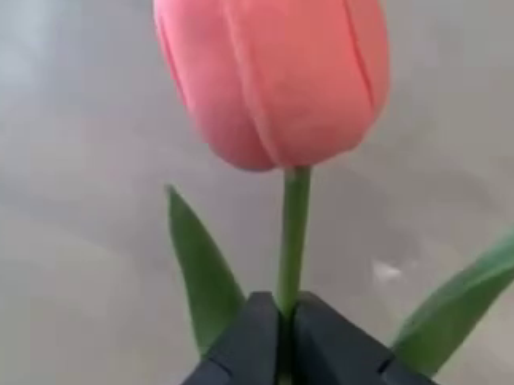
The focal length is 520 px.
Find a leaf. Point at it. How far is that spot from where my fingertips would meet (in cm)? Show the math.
Where the fingertips would meet: at (293, 312), depth ≈ 10.9 cm
Leaf: at (444, 320), depth ≈ 14.8 cm
Ahead = object depth - fingertip depth = 14.8 - 10.9 = 3.9 cm
Right of the fingertips ≈ 4.7 cm
Down from the fingertips ≈ 0.9 cm
Distance = √(ahead² + right² + down²) = √(3.9² + 4.7² + 0.9²) = 6.2 cm
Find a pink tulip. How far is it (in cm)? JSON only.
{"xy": [271, 24], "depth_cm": 7.7}
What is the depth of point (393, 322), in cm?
15.6
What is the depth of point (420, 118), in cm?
14.6
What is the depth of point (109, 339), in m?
0.166
